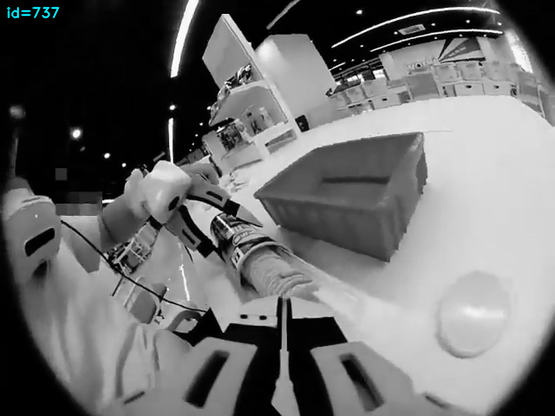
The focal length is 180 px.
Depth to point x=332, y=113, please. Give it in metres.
2.550 m

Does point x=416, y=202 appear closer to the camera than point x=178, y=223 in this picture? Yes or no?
yes

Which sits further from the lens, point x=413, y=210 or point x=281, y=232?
point x=281, y=232

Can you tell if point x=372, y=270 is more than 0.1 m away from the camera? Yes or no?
yes

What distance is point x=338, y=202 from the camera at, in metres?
0.150 m

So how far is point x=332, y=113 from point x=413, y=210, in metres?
2.860 m

